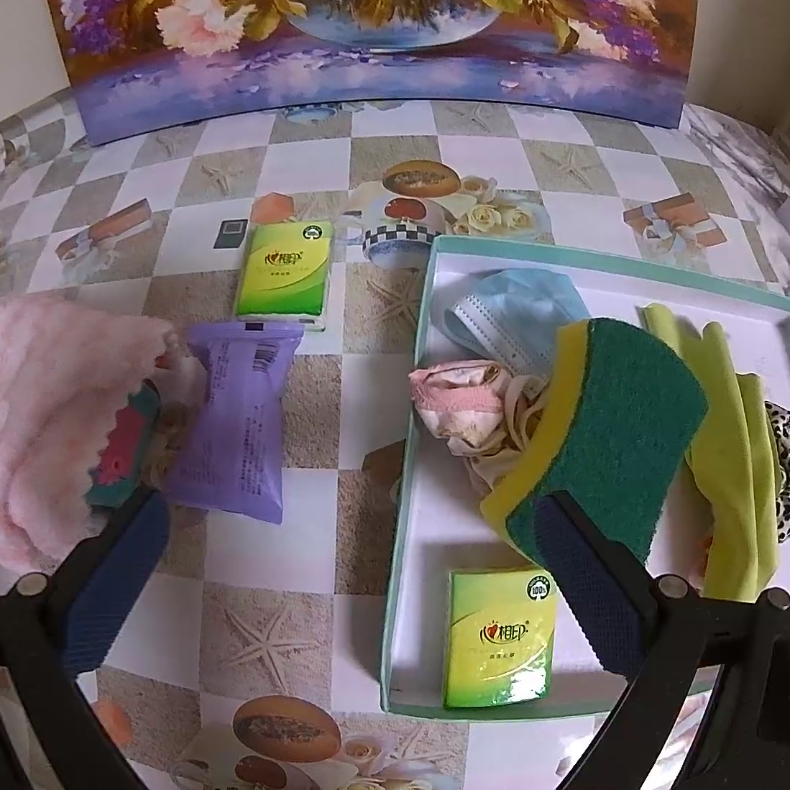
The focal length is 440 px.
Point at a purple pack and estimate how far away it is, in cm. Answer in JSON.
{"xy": [236, 424], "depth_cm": 20.1}
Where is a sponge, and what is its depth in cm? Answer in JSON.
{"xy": [607, 431], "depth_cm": 13.8}
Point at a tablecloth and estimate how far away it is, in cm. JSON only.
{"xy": [312, 417], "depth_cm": 22.5}
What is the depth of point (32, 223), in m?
0.331
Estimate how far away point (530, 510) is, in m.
0.139
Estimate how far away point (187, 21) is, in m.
0.274
